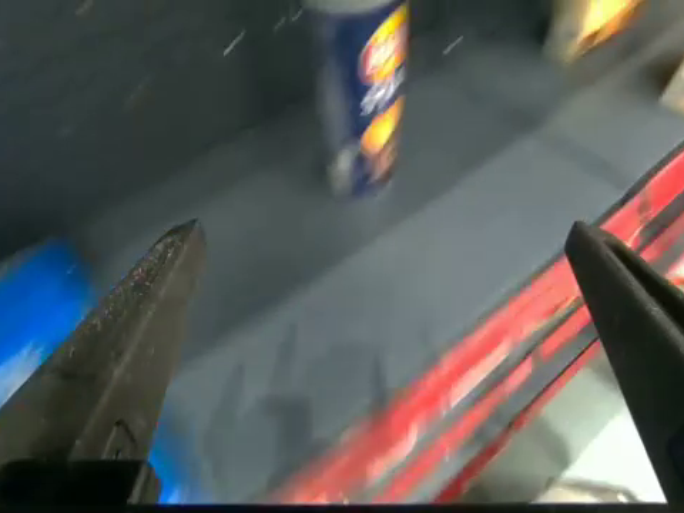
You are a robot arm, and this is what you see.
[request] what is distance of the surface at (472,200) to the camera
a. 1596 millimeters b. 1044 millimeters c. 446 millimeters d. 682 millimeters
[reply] c
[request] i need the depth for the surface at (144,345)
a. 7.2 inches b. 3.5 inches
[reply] b
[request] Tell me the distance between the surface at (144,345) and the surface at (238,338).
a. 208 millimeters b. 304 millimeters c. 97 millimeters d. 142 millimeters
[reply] b
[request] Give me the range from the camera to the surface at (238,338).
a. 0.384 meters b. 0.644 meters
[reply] a
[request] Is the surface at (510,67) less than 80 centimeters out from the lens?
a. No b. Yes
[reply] b
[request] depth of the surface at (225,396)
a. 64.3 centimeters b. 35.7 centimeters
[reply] b
